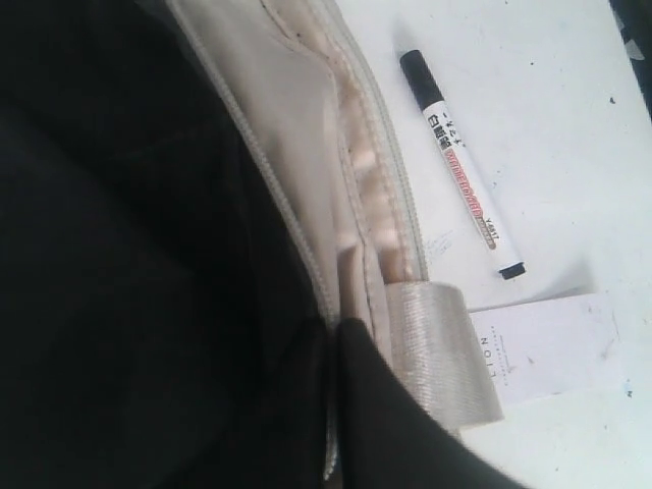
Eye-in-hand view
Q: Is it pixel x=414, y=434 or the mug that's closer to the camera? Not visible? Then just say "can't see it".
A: can't see it
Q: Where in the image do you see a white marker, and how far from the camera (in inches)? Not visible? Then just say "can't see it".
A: x=460, y=162, 10.5 inches
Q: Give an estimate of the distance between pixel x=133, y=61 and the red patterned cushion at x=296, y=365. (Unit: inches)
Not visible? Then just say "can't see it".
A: can't see it
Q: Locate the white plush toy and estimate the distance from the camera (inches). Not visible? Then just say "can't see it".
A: can't see it
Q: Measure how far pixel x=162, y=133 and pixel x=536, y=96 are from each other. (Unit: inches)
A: 8.5 inches.
